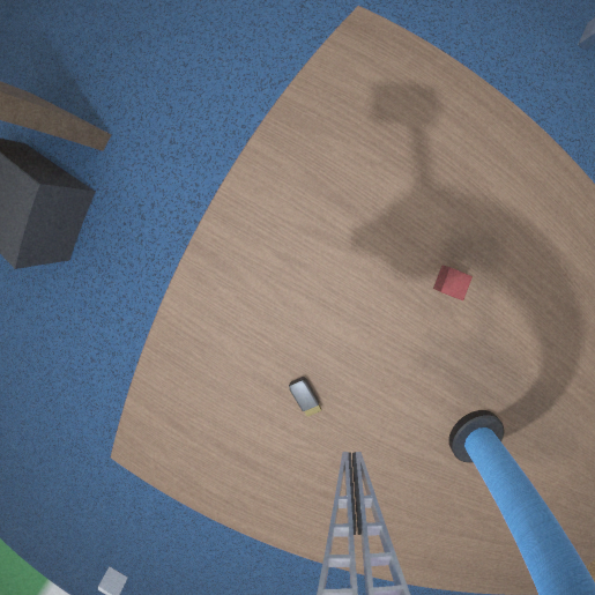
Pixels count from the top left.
Question: Shift needed to aim at the block, excluding any forward motion (centimeters)?
Answer: 14 centimeters to the right and 0 centimeters up

Question: Work out how far left or right the plug is from the claw. Report lengths in centimeters.
Answer: 5 centimeters to the left

Question: How big is the gap between the gripper tips and the point at x=229, y=370 (centimeters)?
Answer: 33 centimeters

Question: To grab the point at x=364, y=172, do I steer left or right?
Answer: right

Question: distance gripper fingertips→the point at x=347, y=231 (centimeters)?
Answer: 31 centimeters

